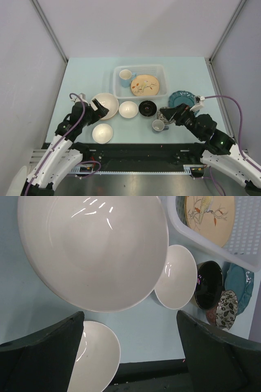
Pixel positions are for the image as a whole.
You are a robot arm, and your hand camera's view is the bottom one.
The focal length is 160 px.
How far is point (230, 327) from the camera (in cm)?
44.7
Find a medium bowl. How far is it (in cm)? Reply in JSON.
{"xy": [175, 277], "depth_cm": 34.4}
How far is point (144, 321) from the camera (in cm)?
34.0
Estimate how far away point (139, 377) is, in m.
0.355
